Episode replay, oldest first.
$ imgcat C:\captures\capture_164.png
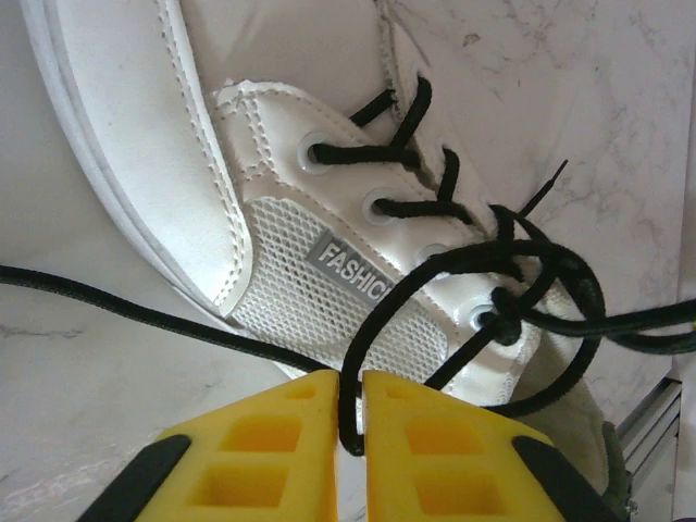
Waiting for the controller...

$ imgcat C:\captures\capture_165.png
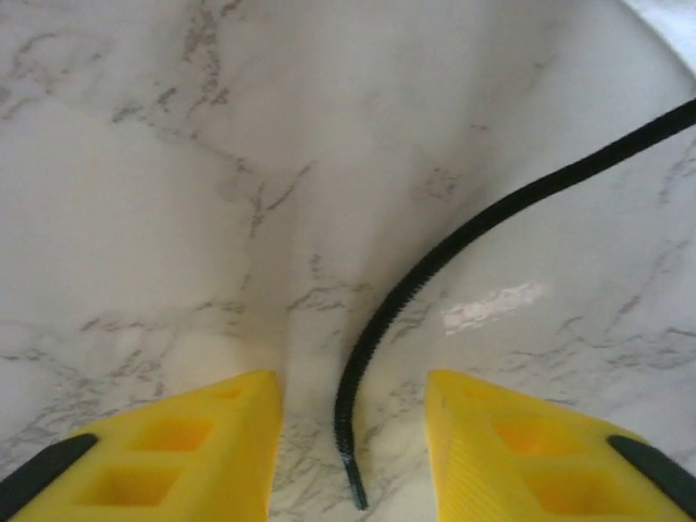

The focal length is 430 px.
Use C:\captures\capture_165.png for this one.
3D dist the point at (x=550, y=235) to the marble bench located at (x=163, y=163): 83 millimetres
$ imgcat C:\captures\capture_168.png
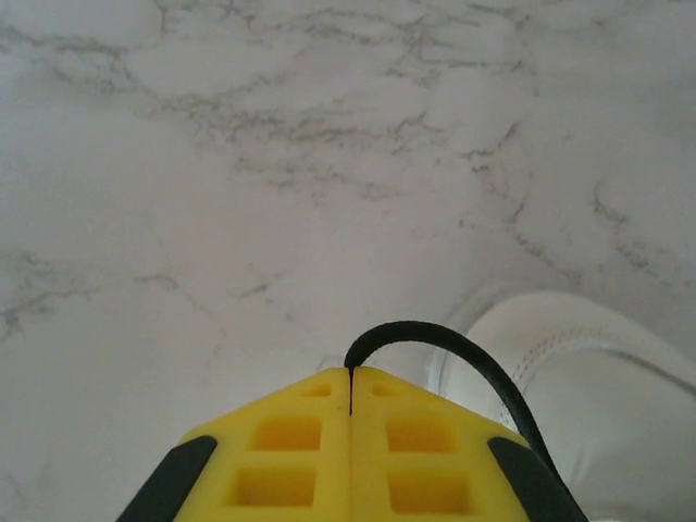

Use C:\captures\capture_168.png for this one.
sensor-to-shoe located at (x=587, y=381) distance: 117 millimetres
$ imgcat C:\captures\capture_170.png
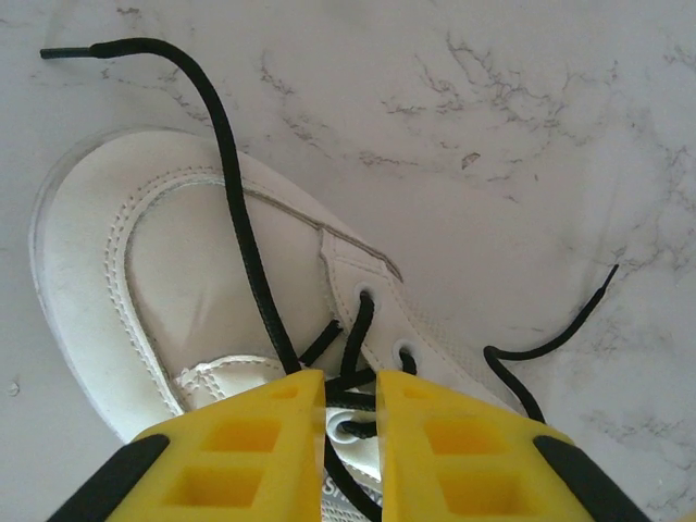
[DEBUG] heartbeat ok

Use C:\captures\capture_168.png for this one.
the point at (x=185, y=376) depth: 169 millimetres
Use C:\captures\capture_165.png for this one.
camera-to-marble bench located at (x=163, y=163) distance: 79 millimetres
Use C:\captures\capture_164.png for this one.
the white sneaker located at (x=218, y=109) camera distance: 86 millimetres
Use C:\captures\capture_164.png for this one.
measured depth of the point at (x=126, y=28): 81 millimetres
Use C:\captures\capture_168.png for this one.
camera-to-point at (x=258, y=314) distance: 172 millimetres
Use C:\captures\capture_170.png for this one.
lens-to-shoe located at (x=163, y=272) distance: 102 millimetres
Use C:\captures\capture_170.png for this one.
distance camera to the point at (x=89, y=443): 130 millimetres
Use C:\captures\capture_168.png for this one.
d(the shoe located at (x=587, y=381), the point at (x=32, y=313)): 208 millimetres
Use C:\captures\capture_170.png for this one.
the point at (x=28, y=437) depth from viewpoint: 124 millimetres
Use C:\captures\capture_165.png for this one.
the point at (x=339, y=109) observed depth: 82 millimetres
